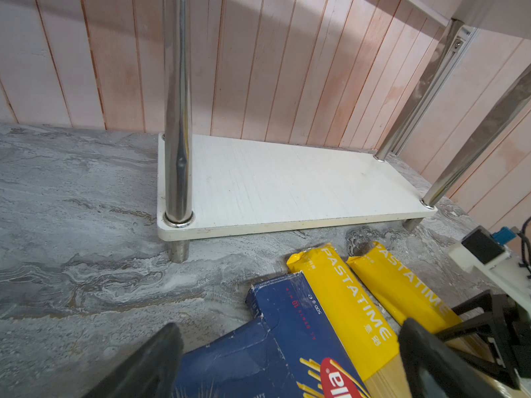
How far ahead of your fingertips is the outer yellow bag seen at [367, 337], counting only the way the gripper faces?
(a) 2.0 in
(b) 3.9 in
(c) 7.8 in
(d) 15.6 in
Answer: b
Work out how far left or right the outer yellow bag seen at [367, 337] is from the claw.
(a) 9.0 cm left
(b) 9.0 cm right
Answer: b
